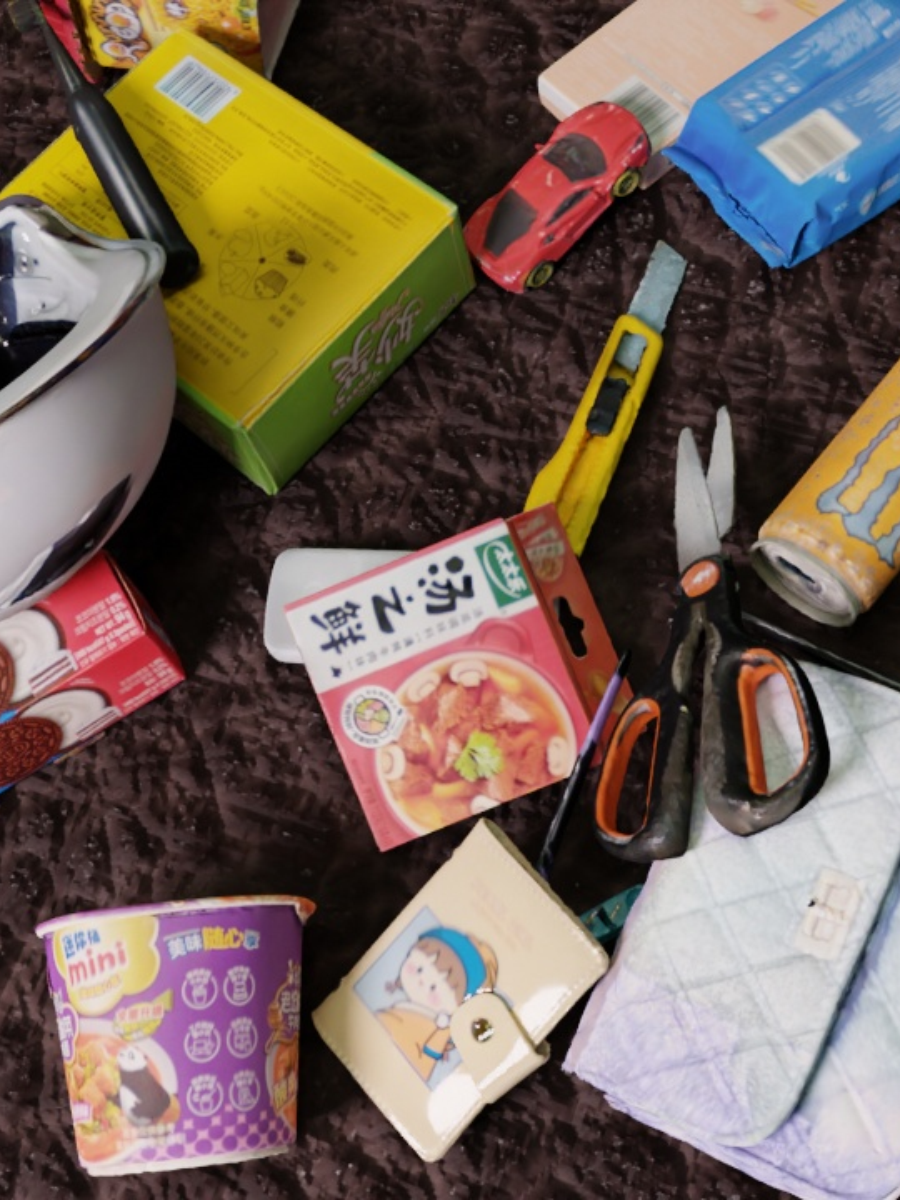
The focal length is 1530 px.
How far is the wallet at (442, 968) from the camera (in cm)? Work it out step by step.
Endpoints: (361, 1089), (557, 894)
Physical span ≈ 11.1 cm
Apparent span = sqrt((557 - 361)^2 + (1089 - 894)^2) = 276 px
Depth = focal length * physical span / apparent span = 1530 * 11.1 / 276 = 61.5 cm
